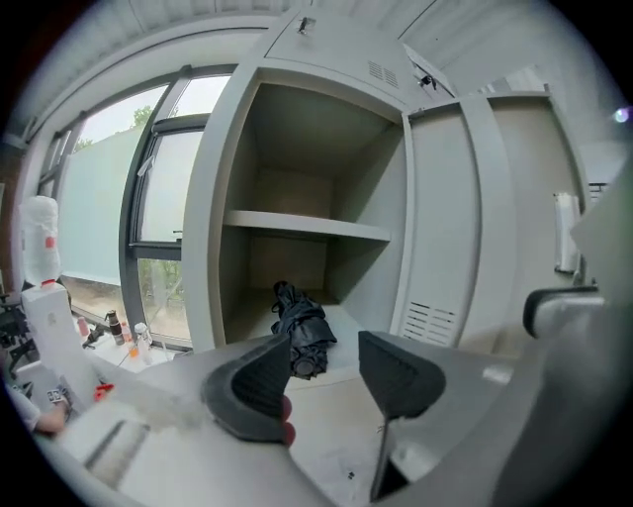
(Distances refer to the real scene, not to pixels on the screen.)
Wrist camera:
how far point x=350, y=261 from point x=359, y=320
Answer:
Close to 15.0 cm.
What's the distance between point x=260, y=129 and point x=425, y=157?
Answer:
It comes to 34.3 cm.
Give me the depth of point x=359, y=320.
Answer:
32.4 cm, roughly.
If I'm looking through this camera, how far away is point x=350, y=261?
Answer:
It's about 39.3 cm away.
